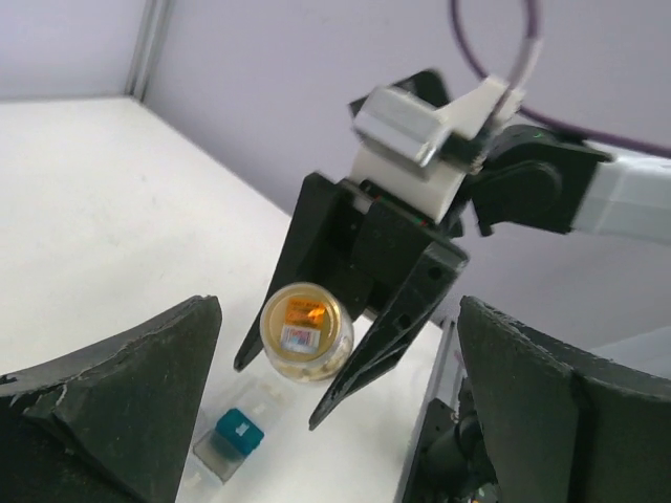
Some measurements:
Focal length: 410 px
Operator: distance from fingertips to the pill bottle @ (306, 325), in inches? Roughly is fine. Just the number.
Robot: 2
